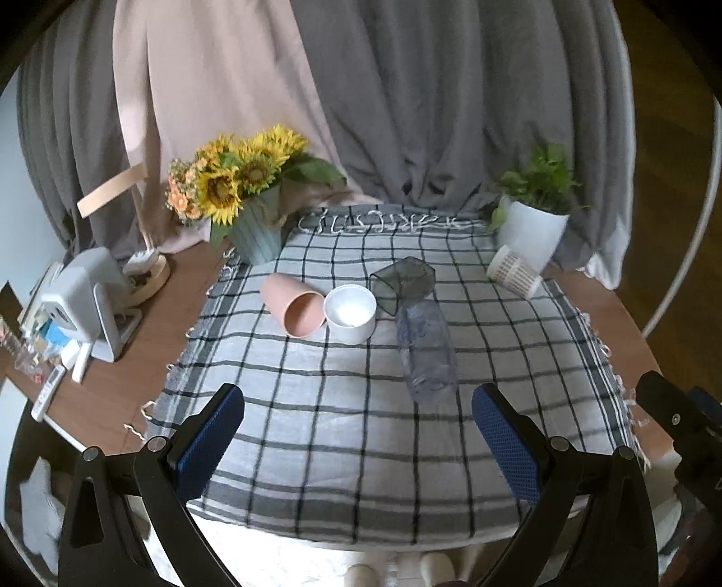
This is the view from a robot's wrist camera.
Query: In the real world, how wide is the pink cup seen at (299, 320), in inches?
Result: roughly 2.5in
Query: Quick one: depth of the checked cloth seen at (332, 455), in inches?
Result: roughly 10.8in
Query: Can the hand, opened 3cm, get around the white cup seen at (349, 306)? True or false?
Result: false
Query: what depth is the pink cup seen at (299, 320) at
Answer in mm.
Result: roughly 413mm
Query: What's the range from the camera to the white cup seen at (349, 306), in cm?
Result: roughly 36.8cm
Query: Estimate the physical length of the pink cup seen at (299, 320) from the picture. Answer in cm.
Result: roughly 11.0cm
